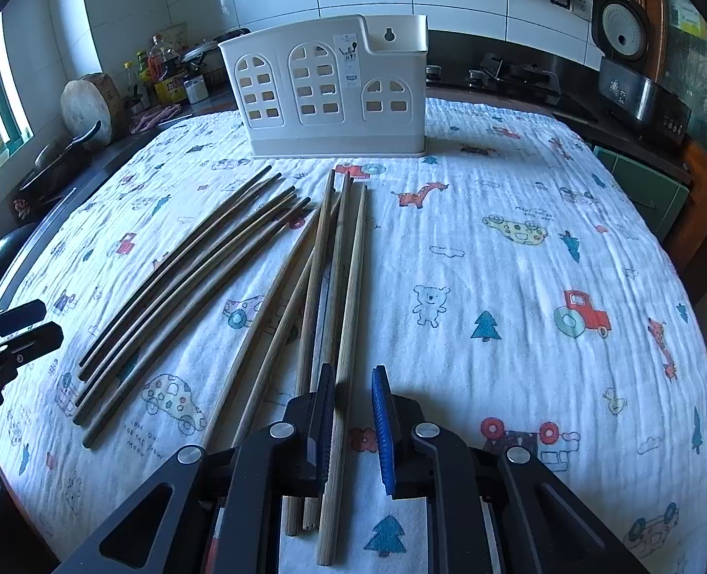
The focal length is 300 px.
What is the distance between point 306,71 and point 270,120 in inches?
2.68

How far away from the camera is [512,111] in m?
0.373

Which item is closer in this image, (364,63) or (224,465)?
(224,465)

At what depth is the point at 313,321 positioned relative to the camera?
0.152 meters

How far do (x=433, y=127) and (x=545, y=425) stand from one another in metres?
0.334

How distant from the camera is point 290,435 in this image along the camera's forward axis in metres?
0.072

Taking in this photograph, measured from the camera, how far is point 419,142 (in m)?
0.261

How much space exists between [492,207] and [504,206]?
0.011m

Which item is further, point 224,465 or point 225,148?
point 225,148

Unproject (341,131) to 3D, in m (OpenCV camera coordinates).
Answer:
(-0.011, -0.148, 0.259)

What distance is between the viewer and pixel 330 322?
0.502 ft

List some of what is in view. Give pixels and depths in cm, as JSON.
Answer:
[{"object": "lighter chopsticks", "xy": [346, 338], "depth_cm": 14.4}, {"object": "holder", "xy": [326, 99], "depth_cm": 23.5}]

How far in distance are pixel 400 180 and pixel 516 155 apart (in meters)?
0.154

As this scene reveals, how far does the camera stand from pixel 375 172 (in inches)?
9.84

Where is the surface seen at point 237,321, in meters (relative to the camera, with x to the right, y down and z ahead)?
(-0.066, 0.019, 0.161)

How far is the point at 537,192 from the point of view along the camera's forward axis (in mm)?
225

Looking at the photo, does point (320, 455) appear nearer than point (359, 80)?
Yes

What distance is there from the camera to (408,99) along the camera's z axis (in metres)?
0.226
